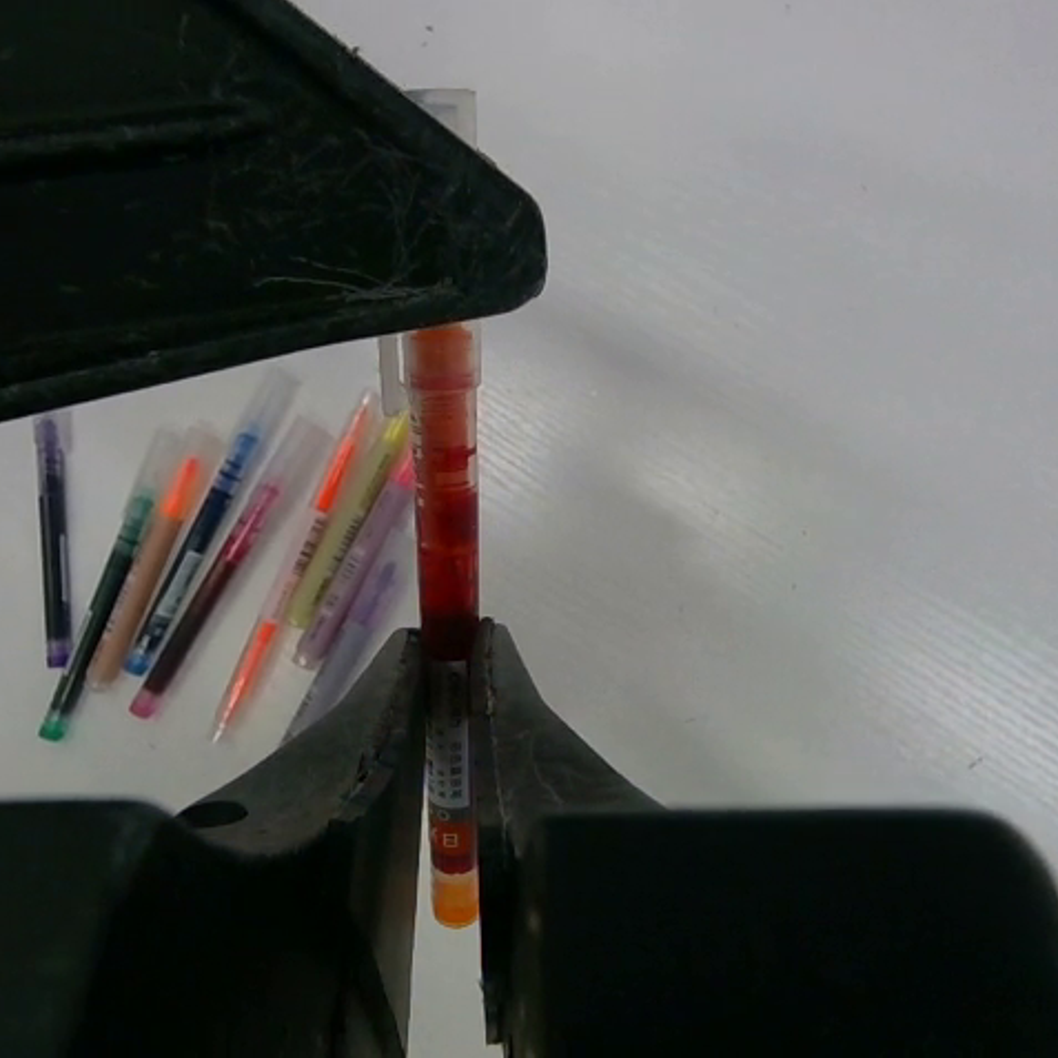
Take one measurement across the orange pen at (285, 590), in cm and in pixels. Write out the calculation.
Actual size ≈ 15.0 cm
Opposite edges: (221, 736), (373, 394)
Size in pixels = √((373 − 221)² + (736 − 394)²) = 374 px
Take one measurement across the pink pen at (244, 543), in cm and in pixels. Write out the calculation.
Actual size ≈ 14.0 cm
Opposite edges: (140, 718), (316, 425)
Size in pixels = √((316 − 140)² + (718 − 425)²) = 342 px
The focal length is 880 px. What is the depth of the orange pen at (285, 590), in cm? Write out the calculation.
Depth = focal length × actual size / size in pixels = 880 × 15.0 / 374 = 35.3 cm
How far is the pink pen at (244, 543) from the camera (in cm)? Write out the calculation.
Depth = focal length × actual size / size in pixels = 880 × 14.0 / 342 = 36.0 cm
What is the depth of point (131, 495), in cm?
37.6
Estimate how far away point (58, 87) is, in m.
0.087
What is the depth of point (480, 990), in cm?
5.7
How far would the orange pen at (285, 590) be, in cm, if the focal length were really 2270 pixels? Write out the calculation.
Depth = focal length × actual size / size in pixels = 2270 × 15.0 / 374 = 91.0 cm
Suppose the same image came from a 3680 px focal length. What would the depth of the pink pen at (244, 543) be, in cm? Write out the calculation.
Depth = focal length × actual size / size in pixels = 3680 × 14.0 / 342 = 150.6 cm
